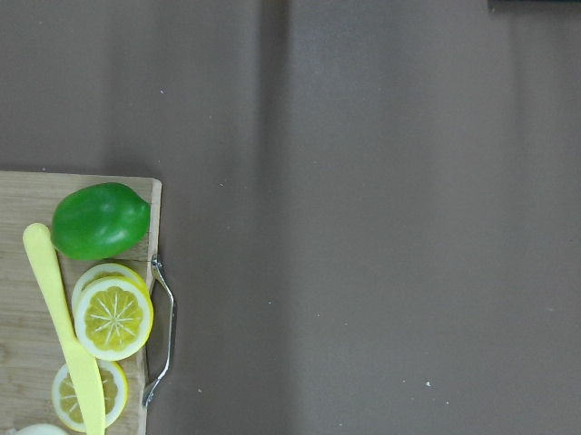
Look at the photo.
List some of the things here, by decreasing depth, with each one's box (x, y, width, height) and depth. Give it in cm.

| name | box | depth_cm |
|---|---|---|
| wooden cutting board | [0, 171, 162, 264] | 32.1 |
| yellow lemon slice | [52, 361, 76, 71] | 31.4 |
| yellow lemon slice | [71, 263, 78, 49] | 31.3 |
| yellow plastic knife | [23, 223, 82, 212] | 31.0 |
| yellow lemon slice | [74, 276, 79, 85] | 30.4 |

